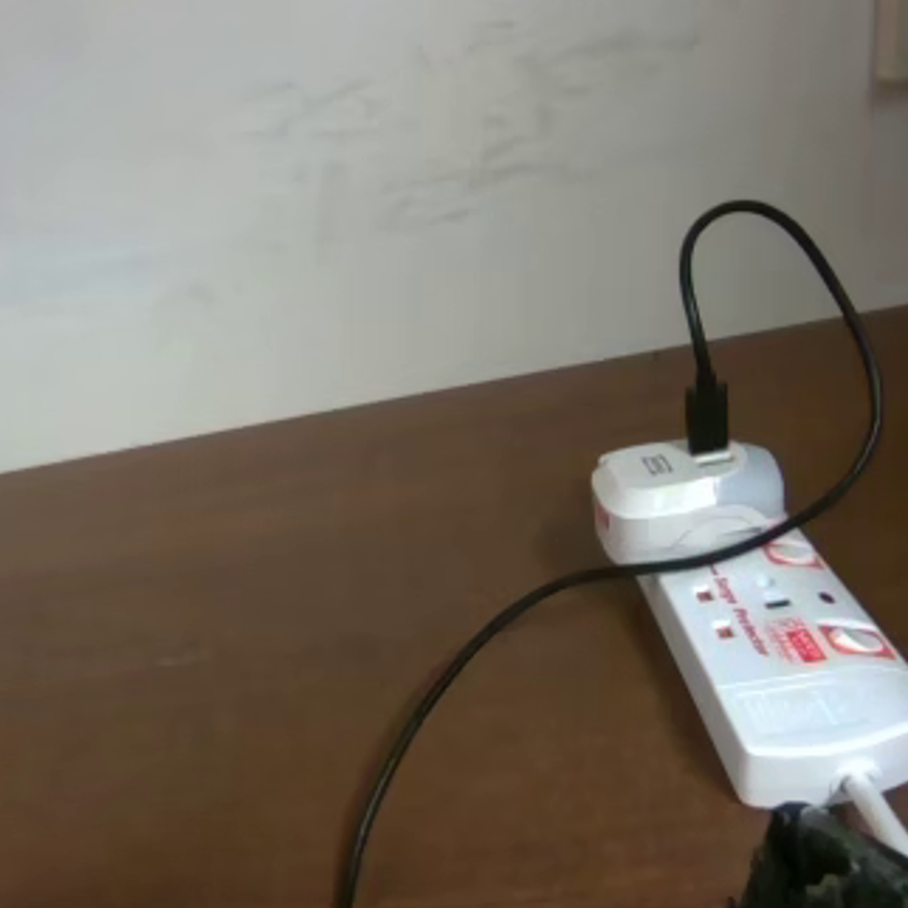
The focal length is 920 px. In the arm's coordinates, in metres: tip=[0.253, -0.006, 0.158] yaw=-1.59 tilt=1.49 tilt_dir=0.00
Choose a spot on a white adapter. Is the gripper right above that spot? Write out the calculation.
White adapter: pixel (824, 717)
Spot straight below the gripper: below the image
Error right in the image ≈ 0.126 m
Error up in the image ≈ 0.151 m
Image right, in the arm's axes = (cos(yaw), sin(yaw)) = (cos(-1.59), sin(-1.59)) = (-0.019, -1.000)
Image up, in the arm's axes = (-sin(yaw), cos(yaw)) = (1.000, -0.019)
Move = error right × image right + error up × image up = 0.126 × (-0.019, -1.000) + 0.151 × (1.000, -0.019) = (0.149, -0.129) m
New position = tip + move = (0.253, -0.006) + (0.149, -0.129) = (0.402, -0.135) m
Length of the move = √(0.149² + (-0.129)²) = 0.197 m
Lined up (within 0.02 m)? 0.197 ≥ 0.02, so no
